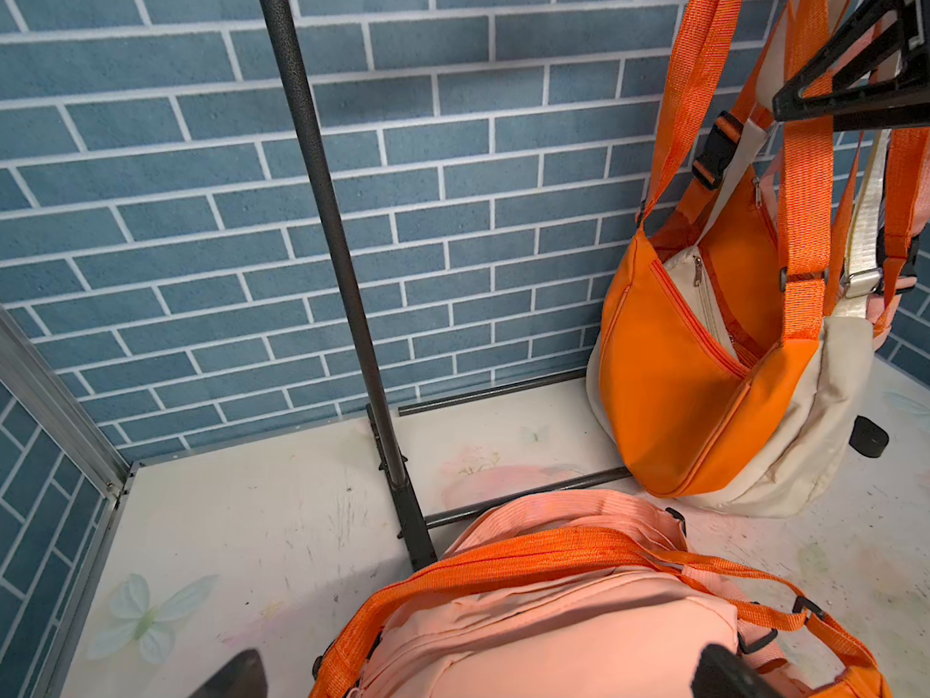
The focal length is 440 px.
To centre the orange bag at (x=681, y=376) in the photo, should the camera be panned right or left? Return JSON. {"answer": "right"}
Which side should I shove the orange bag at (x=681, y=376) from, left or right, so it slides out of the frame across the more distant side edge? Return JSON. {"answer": "right"}
